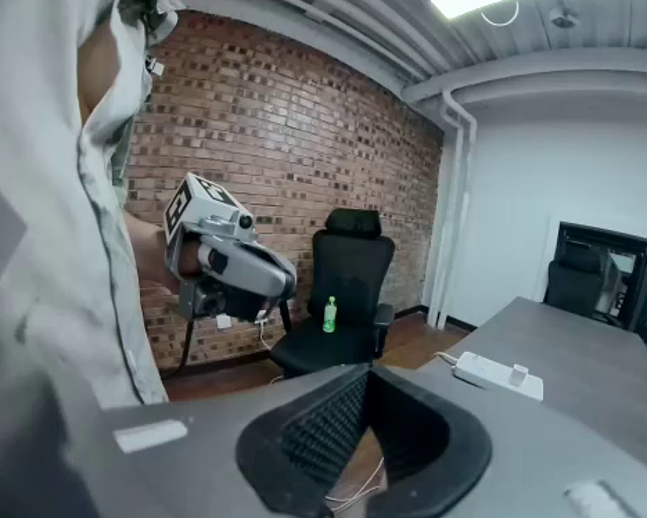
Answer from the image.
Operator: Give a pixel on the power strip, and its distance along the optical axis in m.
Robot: (499, 373), 0.33 m
